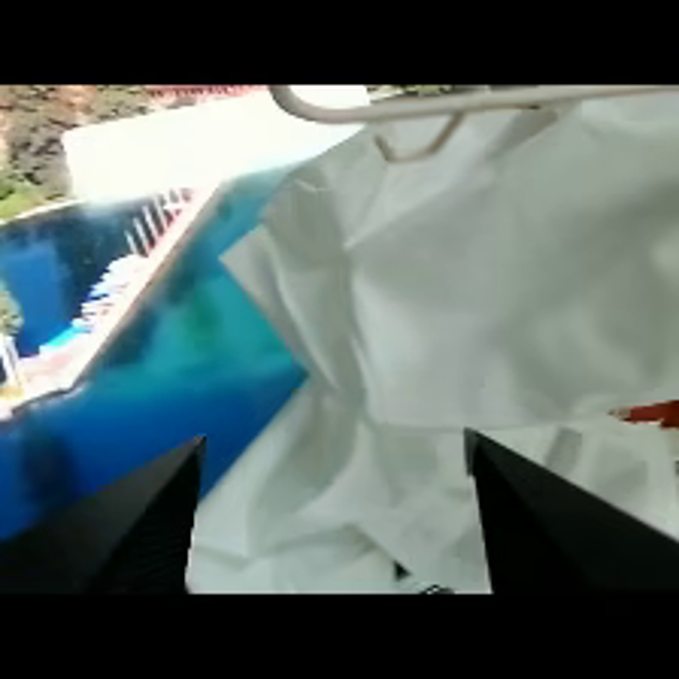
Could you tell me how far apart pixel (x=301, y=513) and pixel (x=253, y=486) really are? The distance is about 30 millimetres.
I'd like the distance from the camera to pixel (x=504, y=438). Estimated at 436 millimetres.
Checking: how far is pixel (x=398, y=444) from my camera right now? Maybe 411 millimetres.
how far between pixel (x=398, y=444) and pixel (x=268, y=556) Just about 95 millimetres.
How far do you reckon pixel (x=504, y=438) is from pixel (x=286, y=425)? roughly 136 millimetres
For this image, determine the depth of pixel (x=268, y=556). Estimated at 382 millimetres.
